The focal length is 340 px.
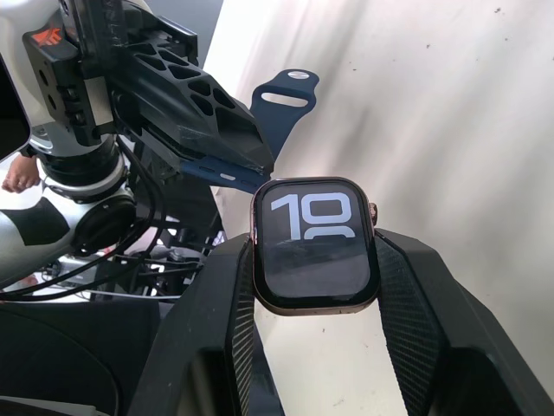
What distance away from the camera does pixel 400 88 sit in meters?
0.172

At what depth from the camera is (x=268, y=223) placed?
101 mm

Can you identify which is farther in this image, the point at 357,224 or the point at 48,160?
the point at 48,160

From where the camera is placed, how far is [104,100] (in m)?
0.132

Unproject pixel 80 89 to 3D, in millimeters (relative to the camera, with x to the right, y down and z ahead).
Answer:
(-72, -43, 125)

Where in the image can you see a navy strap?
(281, 100)

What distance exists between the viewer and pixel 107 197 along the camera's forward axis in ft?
1.034

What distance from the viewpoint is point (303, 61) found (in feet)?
0.923

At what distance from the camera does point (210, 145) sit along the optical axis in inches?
4.26

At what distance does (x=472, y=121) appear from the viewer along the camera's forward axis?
0.132 meters

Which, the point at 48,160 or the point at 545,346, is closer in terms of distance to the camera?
the point at 545,346

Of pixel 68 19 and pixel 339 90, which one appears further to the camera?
pixel 339 90

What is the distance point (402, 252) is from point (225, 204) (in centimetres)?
29.8

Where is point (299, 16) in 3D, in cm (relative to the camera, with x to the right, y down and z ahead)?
(2.2, -17.5, 31.3)

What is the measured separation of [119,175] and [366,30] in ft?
0.774

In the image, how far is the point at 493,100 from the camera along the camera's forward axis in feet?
0.413

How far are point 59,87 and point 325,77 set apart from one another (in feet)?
0.565

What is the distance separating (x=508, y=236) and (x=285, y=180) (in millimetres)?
77
